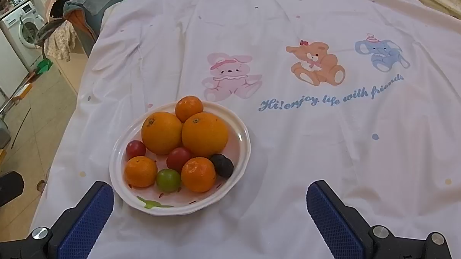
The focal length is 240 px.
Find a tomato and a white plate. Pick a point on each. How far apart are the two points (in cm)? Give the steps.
Tomato: at (180, 156), depth ≈ 30.2 cm
White plate: at (181, 202), depth ≈ 27.6 cm
Difference in the image plane ≈ 5.5 cm
Depth difference = 30.2 - 27.6 = 2.6 cm
Total distance = √(difference in the image plane² + depth difference²) = √(5.5² + 2.6²) = 6.1 cm
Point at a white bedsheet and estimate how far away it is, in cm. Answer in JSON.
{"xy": [377, 145], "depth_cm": 25.4}
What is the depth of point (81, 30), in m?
0.55
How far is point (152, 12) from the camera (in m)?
0.70
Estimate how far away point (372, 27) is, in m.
0.45
